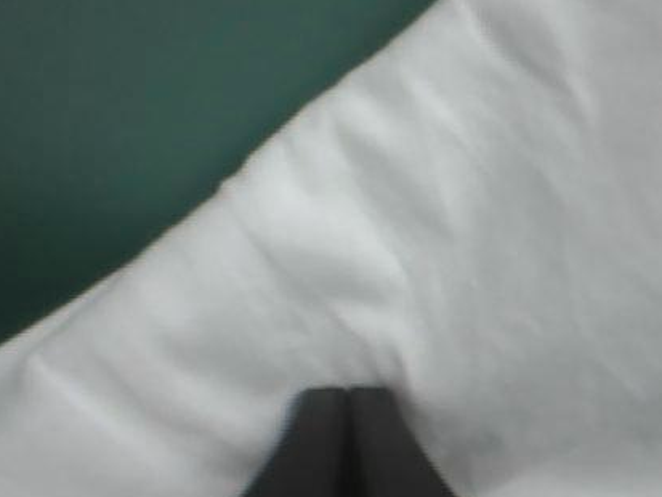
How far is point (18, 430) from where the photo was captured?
110 mm

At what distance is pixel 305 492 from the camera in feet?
0.284

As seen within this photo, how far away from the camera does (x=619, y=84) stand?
131 millimetres

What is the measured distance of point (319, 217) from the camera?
0.119 m

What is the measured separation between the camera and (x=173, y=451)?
113 mm

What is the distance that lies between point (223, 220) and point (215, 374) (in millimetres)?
23

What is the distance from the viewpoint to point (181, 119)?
121 mm

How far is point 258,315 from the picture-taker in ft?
0.383

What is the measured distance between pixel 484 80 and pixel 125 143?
0.187ft

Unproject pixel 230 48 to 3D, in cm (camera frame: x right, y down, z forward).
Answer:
(-1.6, -3.1, 12.3)

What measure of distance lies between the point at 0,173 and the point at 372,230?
5.4 cm

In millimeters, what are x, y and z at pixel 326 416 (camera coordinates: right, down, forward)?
(-1, 22, 105)

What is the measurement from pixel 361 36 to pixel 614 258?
0.055 meters

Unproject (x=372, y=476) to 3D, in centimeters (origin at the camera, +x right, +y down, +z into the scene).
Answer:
(0.5, 2.6, 9.0)

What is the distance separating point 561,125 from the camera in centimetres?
12.9

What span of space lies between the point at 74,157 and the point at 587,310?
0.275 feet

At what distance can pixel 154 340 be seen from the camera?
114mm

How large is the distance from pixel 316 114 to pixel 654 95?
5.7 centimetres
